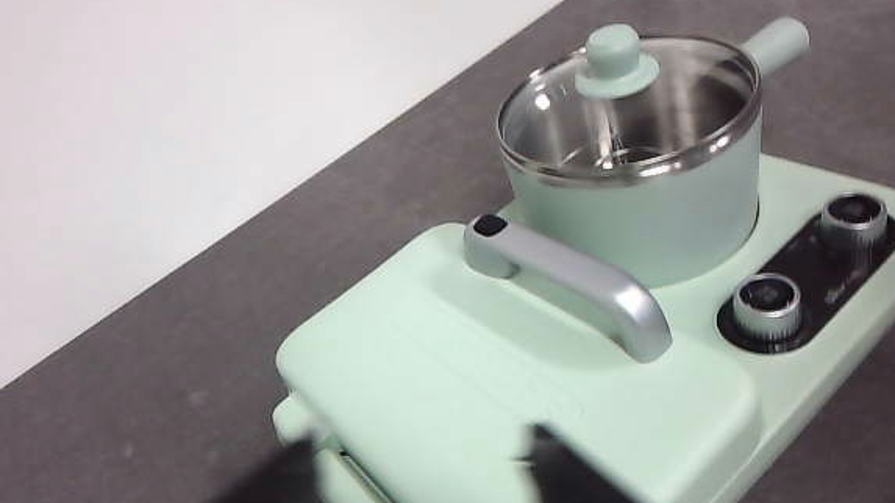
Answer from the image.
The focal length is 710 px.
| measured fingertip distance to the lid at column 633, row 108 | 38cm |
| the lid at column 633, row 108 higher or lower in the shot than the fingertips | higher |
